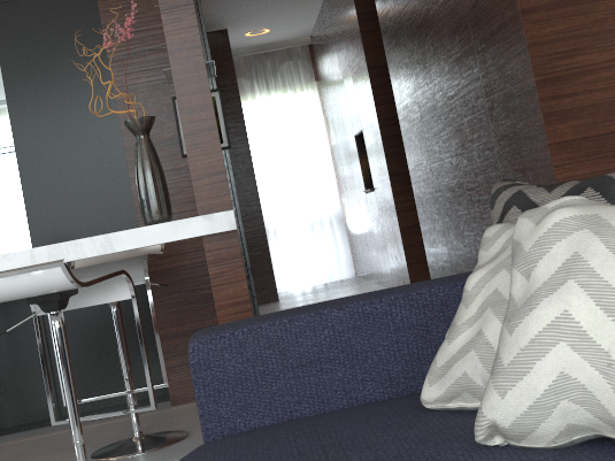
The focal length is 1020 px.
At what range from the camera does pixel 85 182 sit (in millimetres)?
4597

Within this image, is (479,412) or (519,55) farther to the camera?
(519,55)

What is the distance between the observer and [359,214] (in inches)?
368

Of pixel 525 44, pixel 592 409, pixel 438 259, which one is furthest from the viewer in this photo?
pixel 438 259

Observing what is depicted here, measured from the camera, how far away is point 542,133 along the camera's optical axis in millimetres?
3633

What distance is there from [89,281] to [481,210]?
2.29 metres

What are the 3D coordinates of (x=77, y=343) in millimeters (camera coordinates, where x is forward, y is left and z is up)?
(4594, 1028, -500)

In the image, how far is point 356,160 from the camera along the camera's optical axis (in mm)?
8758

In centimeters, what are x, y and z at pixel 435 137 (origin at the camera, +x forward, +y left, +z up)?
(543, -68, 50)

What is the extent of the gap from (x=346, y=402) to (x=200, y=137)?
4.17 ft

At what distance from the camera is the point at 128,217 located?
4609 millimetres

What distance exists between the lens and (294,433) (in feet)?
5.94

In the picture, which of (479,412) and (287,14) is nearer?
(479,412)

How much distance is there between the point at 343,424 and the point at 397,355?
0.35m

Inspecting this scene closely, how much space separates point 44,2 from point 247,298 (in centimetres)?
217

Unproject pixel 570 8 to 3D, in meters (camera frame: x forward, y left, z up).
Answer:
(3.60, -0.95, 0.80)

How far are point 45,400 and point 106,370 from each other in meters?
0.30

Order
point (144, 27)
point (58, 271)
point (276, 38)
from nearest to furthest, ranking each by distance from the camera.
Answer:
point (58, 271) < point (144, 27) < point (276, 38)

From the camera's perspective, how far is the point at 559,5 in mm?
3596

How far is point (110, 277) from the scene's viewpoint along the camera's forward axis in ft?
10.3

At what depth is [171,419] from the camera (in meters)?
4.18

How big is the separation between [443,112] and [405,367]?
3.17m

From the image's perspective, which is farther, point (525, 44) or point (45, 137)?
point (45, 137)
